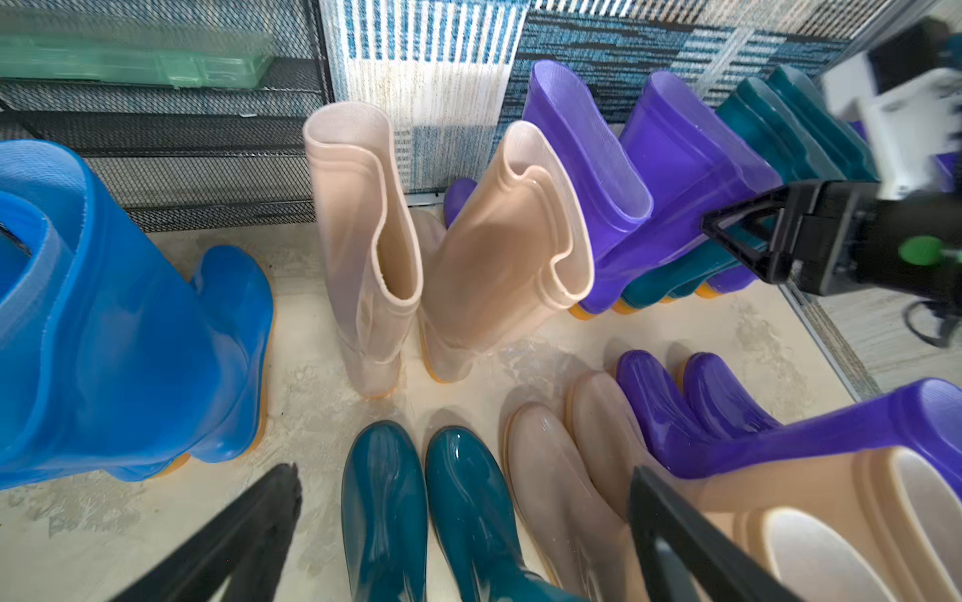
**Say how far the tool tip is from the beige boot seen at (366, 205).**
189 mm.

**Sideways and up-down adjustment to point the claw at the dark teal rubber boot seen at (382, 487)?**
Left: 77 mm; down: 208 mm.

**How far does the dark teal rubber boot seen at (382, 487) lie from the point of view of this shot?**
316 mm.

